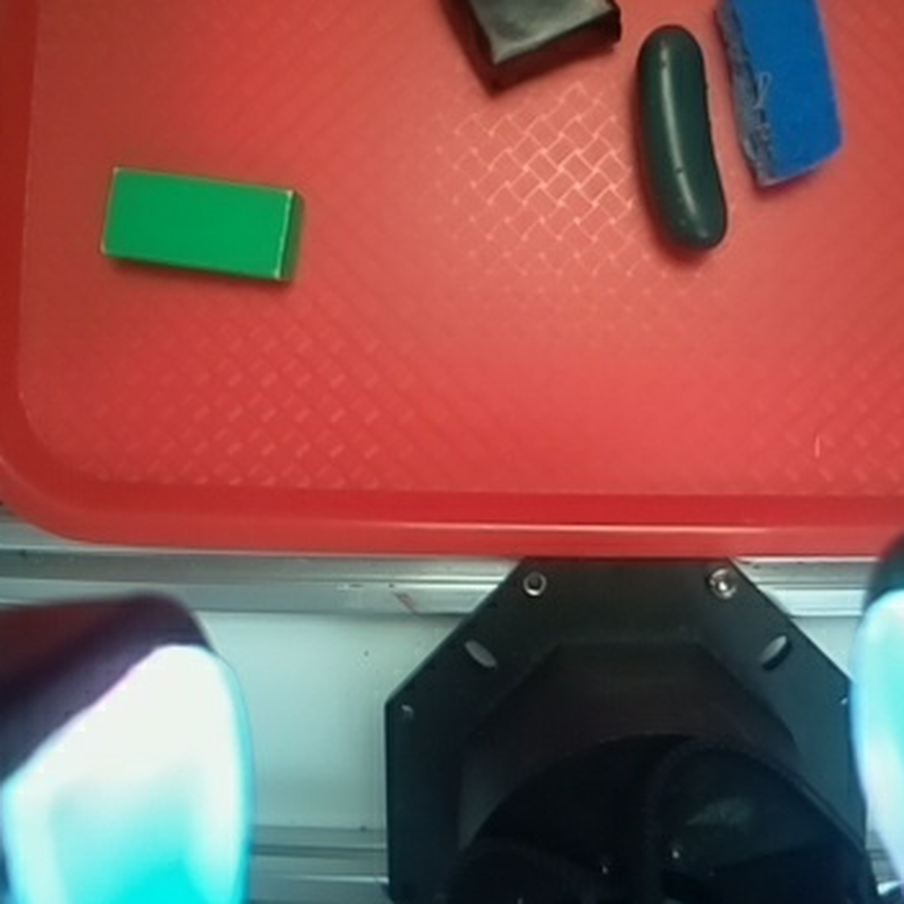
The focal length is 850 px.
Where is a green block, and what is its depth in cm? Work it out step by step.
Pixel: (207, 225)
Edge pixels: (106, 212), (300, 238)
Span in pixels = √((300 − 106)² + (238 − 212)²) = 196 px
Physical span ≈ 6.2 cm
Depth = focal length × physical span / span in pixels = 850 × 6.2 / 196 = 26.9 cm
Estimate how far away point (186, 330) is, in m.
0.276
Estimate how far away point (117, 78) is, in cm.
27.9
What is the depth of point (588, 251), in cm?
27.8
